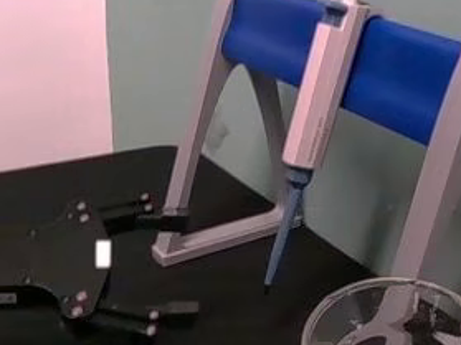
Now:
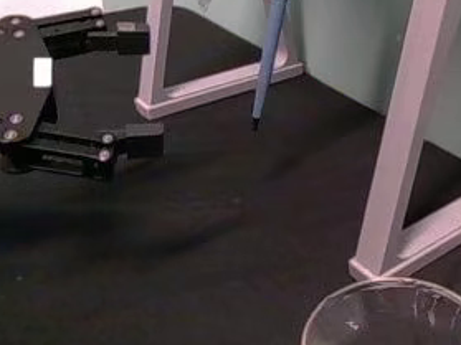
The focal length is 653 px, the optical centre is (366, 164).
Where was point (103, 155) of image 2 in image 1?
[150, 330]
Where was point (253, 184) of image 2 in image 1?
[256, 337]
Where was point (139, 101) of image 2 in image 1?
[156, 249]
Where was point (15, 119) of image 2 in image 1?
[80, 296]
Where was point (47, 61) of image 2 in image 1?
[106, 243]
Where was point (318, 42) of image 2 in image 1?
[316, 200]
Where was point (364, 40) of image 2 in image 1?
[358, 206]
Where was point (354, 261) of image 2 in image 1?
out of view
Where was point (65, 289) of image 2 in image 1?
out of view
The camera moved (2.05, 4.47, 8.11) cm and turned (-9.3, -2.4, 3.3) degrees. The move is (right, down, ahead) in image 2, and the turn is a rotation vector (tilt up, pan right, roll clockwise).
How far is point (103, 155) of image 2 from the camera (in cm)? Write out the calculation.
Same point in image 1: (150, 330)
Lens distortion: small
Corrected for the turn = (150, 330) rotated by (9.3, 2.4, -3.3) degrees = (192, 230)
Disparity in x = 192 - 103 = 89 px
Pixels from centre = 192 - 366 = -174 px
Depth = (focal length * move right - pixels from centre * move ahead) / disparity = (653 * 2.05 - (-174) * 8.11) / 89 = (1338.65 - (-1411.14)) / 89 = 2749.79 / 89 = 30.9 cm
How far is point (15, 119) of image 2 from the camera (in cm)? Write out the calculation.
Same point in image 1: (80, 296)
Lens distortion: small
Corrected for the turn = (80, 296) rotated by (9.3, 2.4, -3.3) degrees = (122, 202)
Disparity in x = 122 - 15 = 107 px
Pixels from centre = 122 - 366 = -244 px
Depth = (focal length * move right - pixels from centre * move ahead) / disparity = (653 * 2.05 - (-244) * 8.11) / 107 = (1338.65 - (-1978.84)) / 107 = 3317.49 / 107 = 31.0 cm
